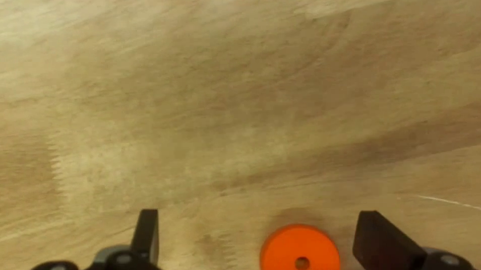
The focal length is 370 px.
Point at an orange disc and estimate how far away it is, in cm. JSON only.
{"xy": [298, 257], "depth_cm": 17.8}
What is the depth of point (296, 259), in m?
0.18
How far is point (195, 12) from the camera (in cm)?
18.6
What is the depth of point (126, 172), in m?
0.20
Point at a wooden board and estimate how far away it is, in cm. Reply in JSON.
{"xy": [253, 115], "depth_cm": 18.6}
